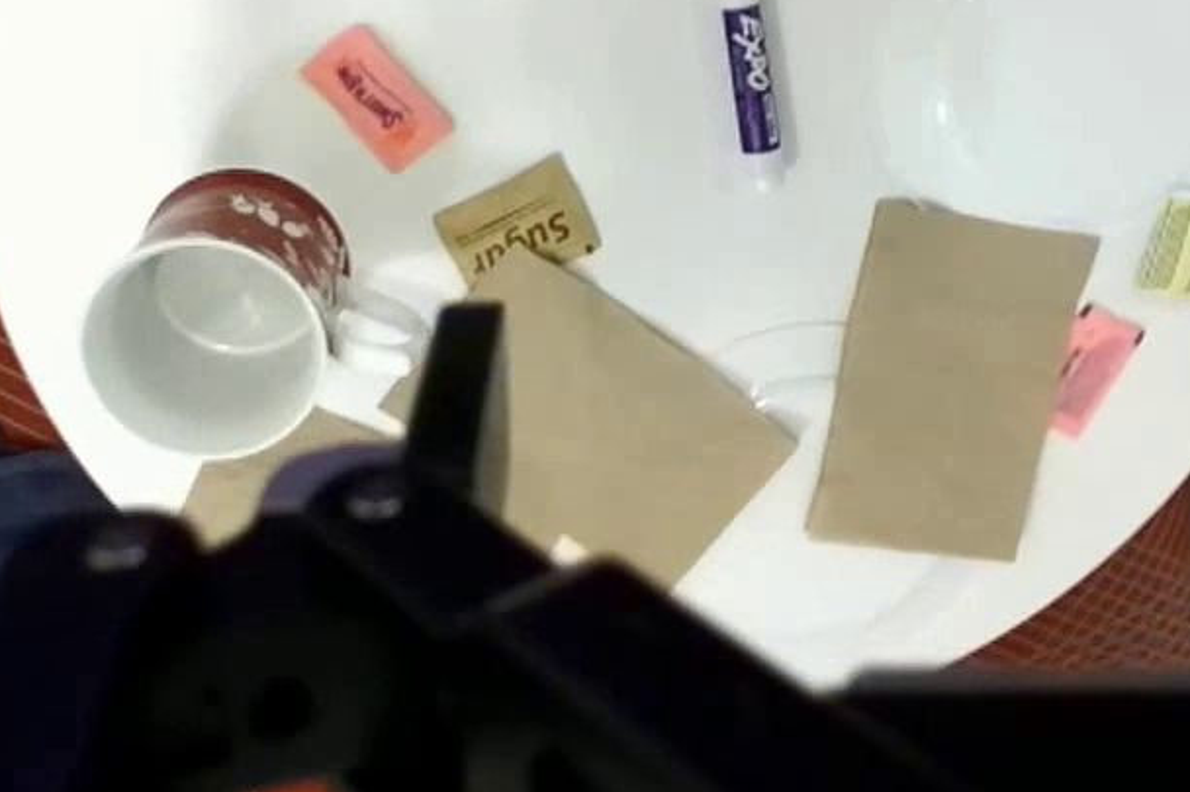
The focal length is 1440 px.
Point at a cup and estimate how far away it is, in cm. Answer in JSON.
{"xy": [229, 313], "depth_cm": 64.4}
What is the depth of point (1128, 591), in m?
1.091
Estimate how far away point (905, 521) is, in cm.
69.7
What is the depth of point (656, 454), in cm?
67.9
